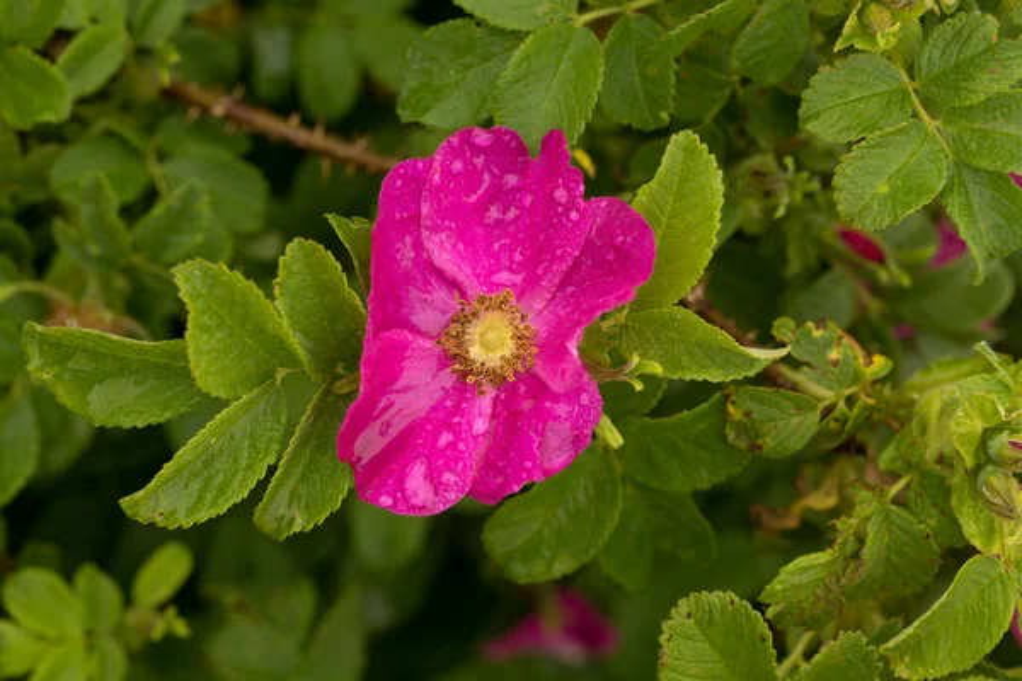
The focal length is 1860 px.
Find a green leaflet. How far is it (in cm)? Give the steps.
Position in the image: (111, 375)
Edge pixels: (24, 349), (201, 399)
Size in pixels = √((201 - 24)² + (399 - 349)²) = 184 px
True size ≈ 3.5 cm
Distance = focal length · true size / size in pixels = 1860 · 3.5 / 184 = 35.4 cm
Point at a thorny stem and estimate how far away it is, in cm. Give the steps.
Position in the image: (280, 126)
Edge pixels: (167, 87), (392, 167)
Size in pixels = √((392 - 167)² + (167 - 87)²) = 239 px
True size ≈ 5.9 cm
Distance = focal length · true size / size in pixels = 1860 · 5.9 / 239 = 45.9 cm
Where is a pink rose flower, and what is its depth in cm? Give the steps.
Position in the image: (484, 322)
Edge pixels: (419, 513), (552, 131)
Size in pixels = √((552 - 419)² + (513 - 131)²) = 404 px
True size ≈ 7.7 cm
Distance = focal length · true size / size in pixels = 1860 · 7.7 / 404 = 35.5 cm
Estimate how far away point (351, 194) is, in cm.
49.0
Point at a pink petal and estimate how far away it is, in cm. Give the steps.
Position in the image: (593, 286)
Edge pixels: (544, 378), (634, 210)
Size in pixels = √((634 - 544)² + (378 - 210)²) = 191 px
True size ≈ 3.6 cm
Distance = focal length · true size / size in pixels = 1860 · 3.6 / 191 = 35.1 cm
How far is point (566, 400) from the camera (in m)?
0.346
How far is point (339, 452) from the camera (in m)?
0.341
